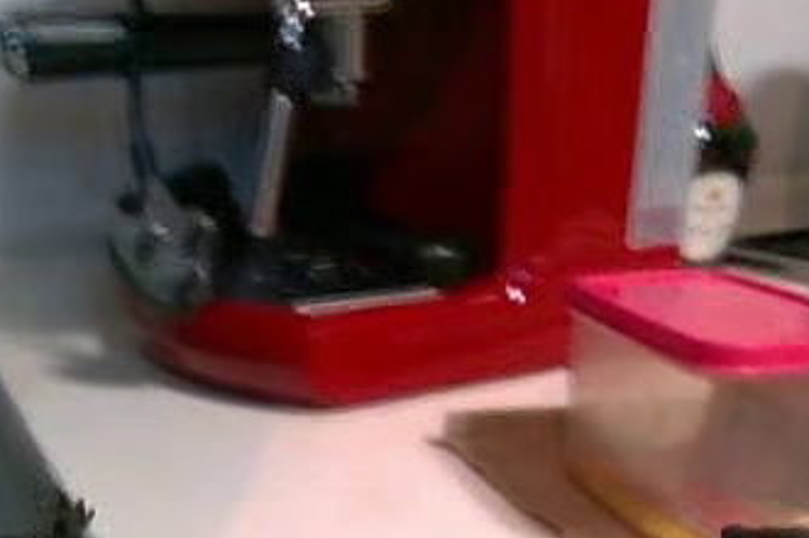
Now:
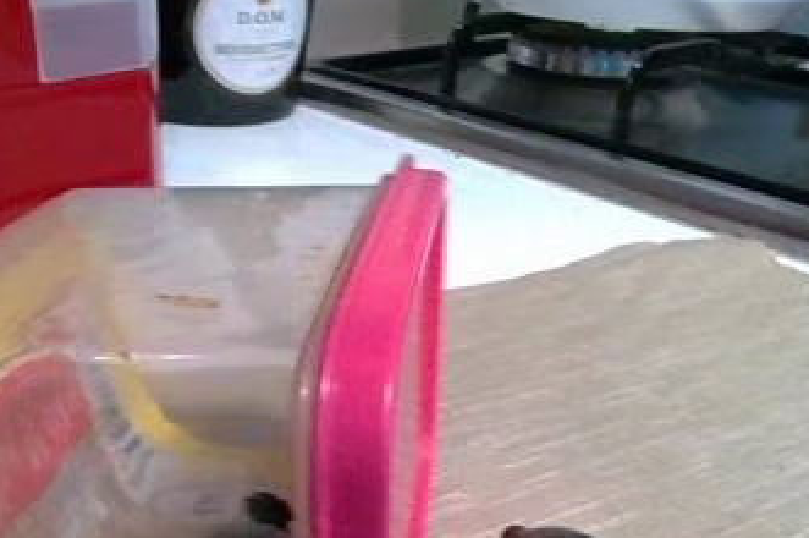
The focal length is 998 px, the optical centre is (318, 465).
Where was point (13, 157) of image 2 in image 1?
hidden
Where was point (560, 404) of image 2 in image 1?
out of view
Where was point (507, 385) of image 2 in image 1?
out of view
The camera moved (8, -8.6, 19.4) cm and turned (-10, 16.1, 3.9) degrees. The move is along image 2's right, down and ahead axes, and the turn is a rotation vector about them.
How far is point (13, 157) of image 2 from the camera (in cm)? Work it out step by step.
Match in image 1: hidden, so can't triangulate
Depth by eye ≈ 27.5 cm
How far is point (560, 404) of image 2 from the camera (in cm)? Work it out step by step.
Match in image 1: out of view, so can't triangulate
Depth by eye ≈ 23.7 cm
